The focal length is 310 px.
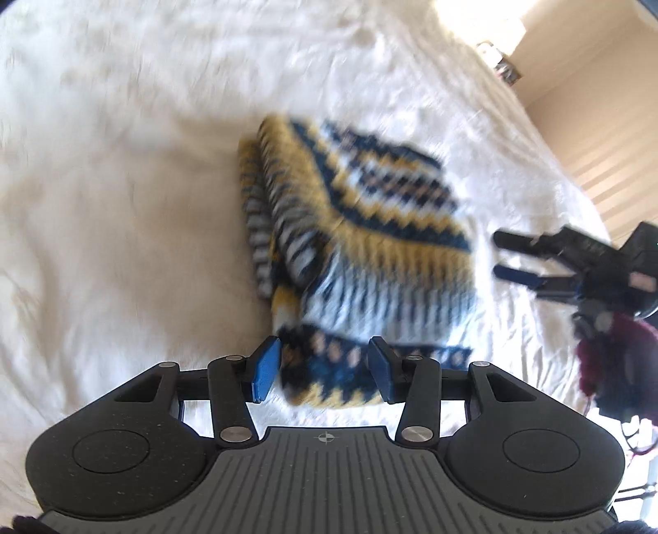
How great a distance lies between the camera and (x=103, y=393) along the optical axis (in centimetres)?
13.5

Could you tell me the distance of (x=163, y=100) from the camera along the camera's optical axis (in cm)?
21.6

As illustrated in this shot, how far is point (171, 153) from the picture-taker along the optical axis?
20.7 cm

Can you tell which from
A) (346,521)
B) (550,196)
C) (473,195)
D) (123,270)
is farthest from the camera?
(550,196)

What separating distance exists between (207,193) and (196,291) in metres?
0.08

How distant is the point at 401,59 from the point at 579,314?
60.1 cm

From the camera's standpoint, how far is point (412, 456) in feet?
0.18

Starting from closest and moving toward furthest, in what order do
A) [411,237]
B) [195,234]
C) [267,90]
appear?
[195,234] → [411,237] → [267,90]

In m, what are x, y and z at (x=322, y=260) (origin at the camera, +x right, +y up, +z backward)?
(-0.003, 0.009, -0.176)

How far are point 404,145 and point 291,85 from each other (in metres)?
0.15

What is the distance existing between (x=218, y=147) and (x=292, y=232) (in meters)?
0.12

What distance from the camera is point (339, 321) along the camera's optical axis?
17.8cm

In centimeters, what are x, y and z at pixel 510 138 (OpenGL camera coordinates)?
(44.2, 32.9, -58.6)

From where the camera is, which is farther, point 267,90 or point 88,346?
point 267,90

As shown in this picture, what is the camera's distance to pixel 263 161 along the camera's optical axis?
0.22 m

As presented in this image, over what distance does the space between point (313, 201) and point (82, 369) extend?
0.18 m

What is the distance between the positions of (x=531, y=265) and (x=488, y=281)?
149mm

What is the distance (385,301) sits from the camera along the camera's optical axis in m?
0.20

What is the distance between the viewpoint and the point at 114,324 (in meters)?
0.14

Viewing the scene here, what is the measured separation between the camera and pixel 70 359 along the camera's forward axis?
12.6cm

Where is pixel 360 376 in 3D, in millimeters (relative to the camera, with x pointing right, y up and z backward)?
(20, -60, -175)

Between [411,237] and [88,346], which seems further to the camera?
[411,237]

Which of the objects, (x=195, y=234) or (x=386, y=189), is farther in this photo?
(x=386, y=189)
